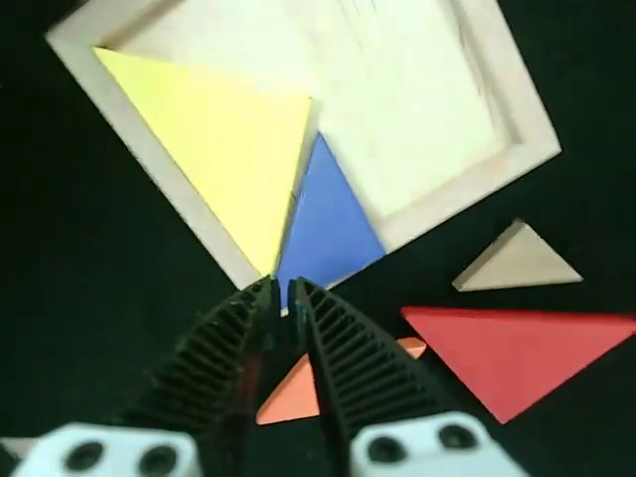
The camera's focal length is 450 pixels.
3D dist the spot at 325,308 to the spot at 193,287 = 2.7 inches
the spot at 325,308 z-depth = 4.6 inches
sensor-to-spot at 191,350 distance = 3.9 inches
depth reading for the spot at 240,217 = 6.2 inches
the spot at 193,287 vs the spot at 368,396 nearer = The spot at 368,396
